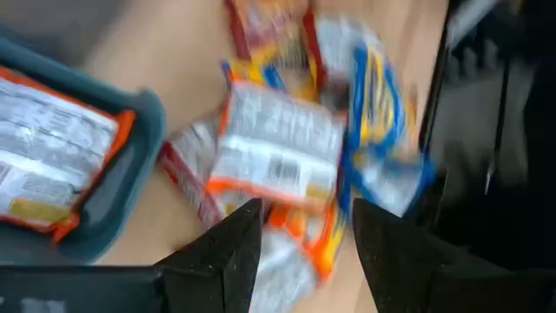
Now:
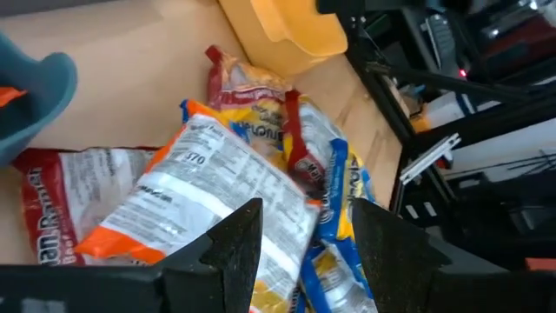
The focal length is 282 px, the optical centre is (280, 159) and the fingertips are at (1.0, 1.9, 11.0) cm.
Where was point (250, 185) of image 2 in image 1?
[289, 125]
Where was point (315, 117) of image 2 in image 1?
[333, 32]
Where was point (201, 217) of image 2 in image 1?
[262, 156]
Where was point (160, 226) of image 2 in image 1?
[241, 167]
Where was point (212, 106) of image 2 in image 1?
[243, 57]
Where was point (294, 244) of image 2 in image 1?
[328, 154]
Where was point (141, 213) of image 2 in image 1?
[228, 163]
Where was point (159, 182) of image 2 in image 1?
[231, 141]
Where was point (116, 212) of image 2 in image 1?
[216, 166]
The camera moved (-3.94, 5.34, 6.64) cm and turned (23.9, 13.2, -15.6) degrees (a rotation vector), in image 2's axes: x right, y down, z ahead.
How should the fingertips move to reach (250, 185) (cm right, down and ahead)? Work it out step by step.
In image 1: (289, 125)
Lens distortion: small
With the camera's turn undone = (289, 125) rotated by (-23.9, -13.2, 15.6) degrees = (215, 239)
Parallax in y = 239 - 185 = 54 px
Pixels from centre = 239 - 159 = 80 px
Depth = (focal length * move down - pixels from centre * move ahead) / parallax = (282 * 5.34 - 80 * 6.64) / 54 = (1505.88 - 531.2) / 54 = 974.68 / 54 = 18.0 cm
Right of the camera = (x - centre x) * depth / focal length = (250 - 280) * 18.0 / 282 = -1.9 cm
Down from the camera = (y - centre y) * depth / focal length = (185 - 159) * 18.0 / 282 = 1.7 cm
Offset = (right, down, depth) - fingertips = (-1.9, 1.7, 18.0) - (1.0, 1.9, 11.0) = (-2.9, -0.2, 7.0) cm
Would closing now pinch that exact spot? no
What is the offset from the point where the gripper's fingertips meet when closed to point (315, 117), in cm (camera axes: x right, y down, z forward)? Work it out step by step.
In image 1: (333, 32)
Lens distortion: small
With the camera's turn undone = (333, 32) rotated by (-23.9, -13.2, 15.6) degrees = (279, 166)
Parallax in y = 166 - 117 = 49 px
Pixels from centre = 166 - 159 = 7 px
Depth = (focal length * move down - pixels from centre * move ahead) / parallax = (282 * 5.34 - 7 * 6.64) / 49 = (1505.88 - 46.48) / 49 = 1459.4 / 49 = 29.8 cm
Right of the camera = (x - centre x) * depth / focal length = (315 - 280) * 29.8 / 282 = 3.7 cm
Down from the camera = (y - centre y) * depth / focal length = (117 - 159) * 29.8 / 282 = -4.4 cm
Offset = (right, down, depth) - fingertips = (3.7, -4.4, 29.8) - (1.0, 1.9, 11.0) = (2.7, -6.3, 18.8) cm
Would closing now pinch that exact spot? no
